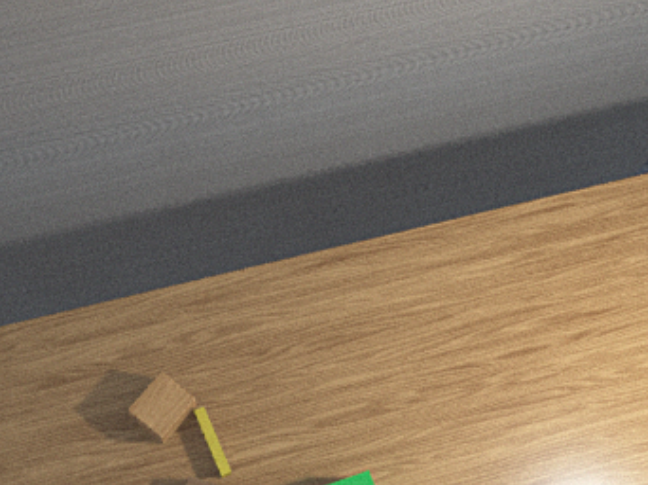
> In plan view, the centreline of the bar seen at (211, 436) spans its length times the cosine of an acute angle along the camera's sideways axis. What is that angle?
~65 deg.
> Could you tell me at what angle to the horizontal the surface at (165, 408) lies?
~0 deg.
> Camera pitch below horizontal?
~67 deg.
